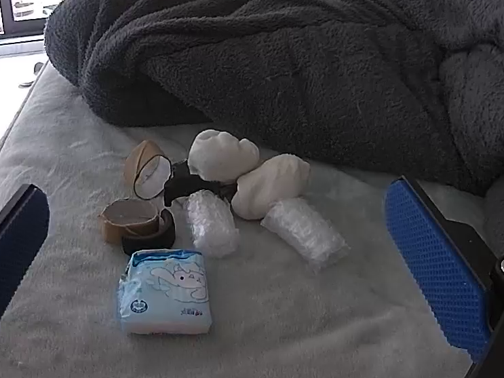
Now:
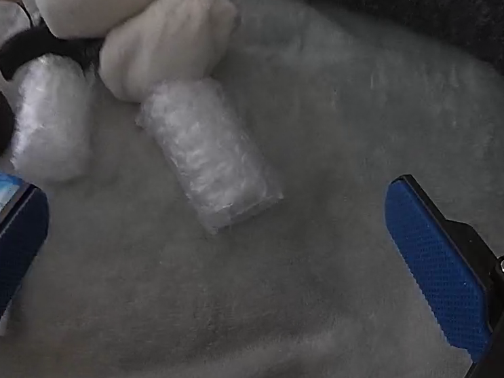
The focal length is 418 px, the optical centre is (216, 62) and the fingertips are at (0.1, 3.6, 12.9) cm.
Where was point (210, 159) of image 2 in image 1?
[313, 231]
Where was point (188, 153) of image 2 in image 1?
[301, 230]
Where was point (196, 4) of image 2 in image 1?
[291, 161]
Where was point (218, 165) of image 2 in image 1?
[318, 233]
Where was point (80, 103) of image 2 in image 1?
[229, 214]
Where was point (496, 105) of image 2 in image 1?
[459, 205]
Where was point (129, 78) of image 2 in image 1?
[256, 201]
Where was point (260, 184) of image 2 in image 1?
[341, 239]
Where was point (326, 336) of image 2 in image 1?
[387, 314]
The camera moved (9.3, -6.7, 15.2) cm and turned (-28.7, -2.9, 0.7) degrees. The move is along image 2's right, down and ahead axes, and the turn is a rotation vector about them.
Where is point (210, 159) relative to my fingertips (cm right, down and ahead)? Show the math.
Same point in image 1: (313, 231)
Lens distortion: too large to triangulate
Estimated depth ≈ 16.3 cm
Right of the camera = (x - centre x) · depth / focal length = (210 - 216) · 16.3 / 418 = -0.2 cm
Down from the camera = (y - centre y) · depth / focal length = (159 - 62) · 16.3 / 418 = 3.8 cm
Offset = (right, down, depth) - fingertips = (-0.2, 3.8, 16.3) - (0.1, 3.6, 12.9) = (-0.3, 0.2, 3.4) cm
Between the fingers? no
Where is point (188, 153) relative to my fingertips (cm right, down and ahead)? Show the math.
Same point in image 1: (301, 230)
Lens distortion: too large to triangulate
Estimated depth ≈ 16.7 cm
Right of the camera = (x - centre x) · depth / focal length = (188 - 216) · 16.7 / 418 = -1.1 cm
Down from the camera = (y - centre y) · depth / focal length = (153 - 62) · 16.7 / 418 = 3.6 cm
Offset = (right, down, depth) - fingertips = (-1.1, 3.6, 16.7) - (0.1, 3.6, 12.9) = (-1.2, 0.0, 3.8) cm
Between the fingers? no
